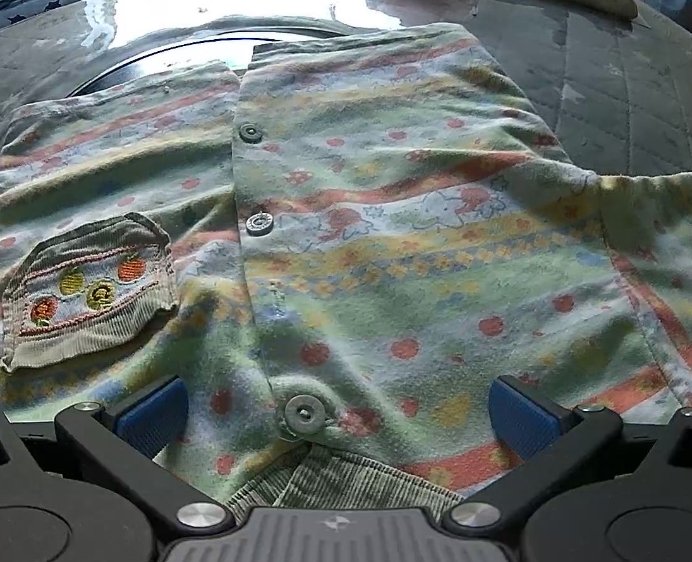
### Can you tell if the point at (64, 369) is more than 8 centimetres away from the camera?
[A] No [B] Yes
[B] Yes

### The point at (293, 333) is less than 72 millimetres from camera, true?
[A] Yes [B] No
[B] No

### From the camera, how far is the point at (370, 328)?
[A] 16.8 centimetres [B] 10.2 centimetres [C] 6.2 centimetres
[A] 16.8 centimetres

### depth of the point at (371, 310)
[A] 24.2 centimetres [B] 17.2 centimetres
[B] 17.2 centimetres

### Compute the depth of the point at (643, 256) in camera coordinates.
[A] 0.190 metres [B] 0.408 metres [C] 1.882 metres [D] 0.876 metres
[A] 0.190 metres

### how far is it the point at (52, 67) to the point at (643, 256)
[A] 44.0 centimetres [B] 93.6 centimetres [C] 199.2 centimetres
[A] 44.0 centimetres

